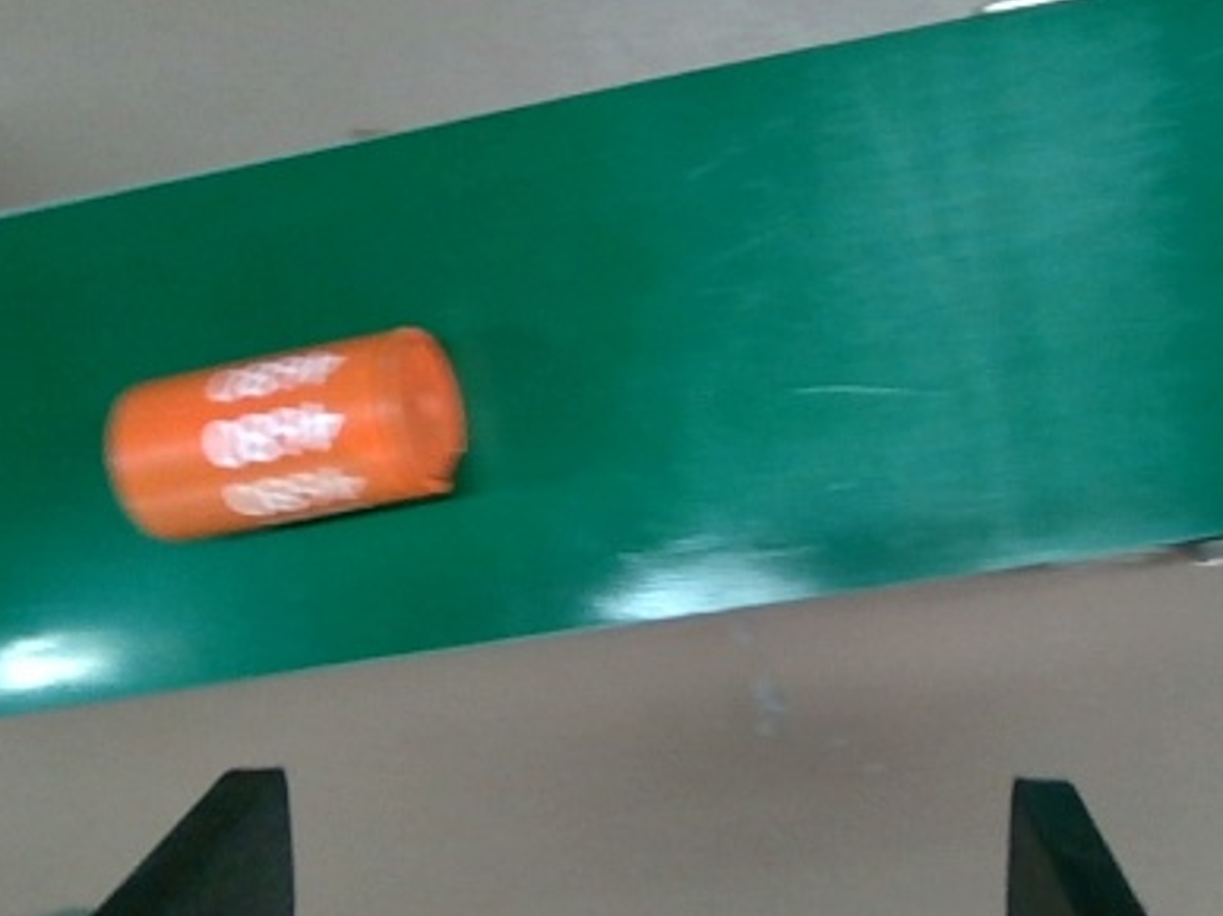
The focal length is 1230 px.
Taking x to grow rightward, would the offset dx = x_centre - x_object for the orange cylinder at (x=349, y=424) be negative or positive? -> positive
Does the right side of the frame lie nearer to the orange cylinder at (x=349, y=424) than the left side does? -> no
